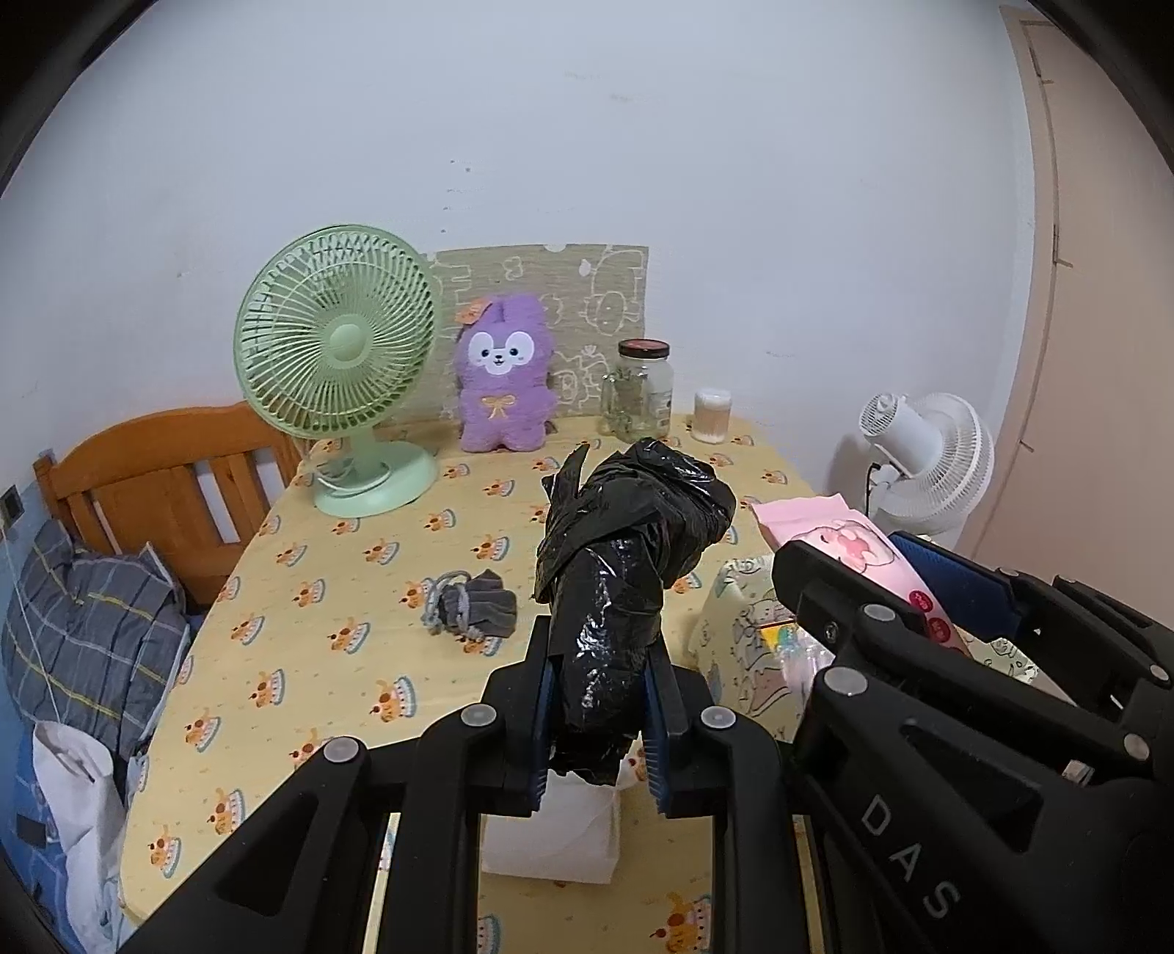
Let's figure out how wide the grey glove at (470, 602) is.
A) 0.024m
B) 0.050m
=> B)
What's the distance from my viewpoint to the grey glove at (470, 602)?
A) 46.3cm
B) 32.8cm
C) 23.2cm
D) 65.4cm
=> B)
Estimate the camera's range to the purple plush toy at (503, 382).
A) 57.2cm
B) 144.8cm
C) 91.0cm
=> A)
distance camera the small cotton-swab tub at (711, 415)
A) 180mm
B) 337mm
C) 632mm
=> C)
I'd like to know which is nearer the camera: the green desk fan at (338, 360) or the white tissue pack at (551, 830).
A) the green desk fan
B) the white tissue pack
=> B)
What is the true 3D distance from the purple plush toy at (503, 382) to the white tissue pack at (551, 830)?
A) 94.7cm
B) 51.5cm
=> B)
